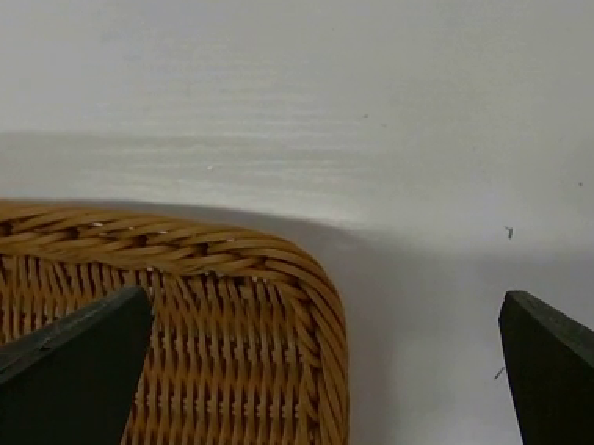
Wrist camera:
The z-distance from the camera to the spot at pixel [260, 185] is 28.0 centimetres.
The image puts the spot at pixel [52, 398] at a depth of 10.5 centimetres.
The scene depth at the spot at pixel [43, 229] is 24.6 centimetres.
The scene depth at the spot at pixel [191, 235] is 22.5 centimetres.
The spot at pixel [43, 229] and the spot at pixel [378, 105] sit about 14.6 centimetres from each other.
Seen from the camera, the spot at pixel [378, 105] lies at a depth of 26.8 centimetres.
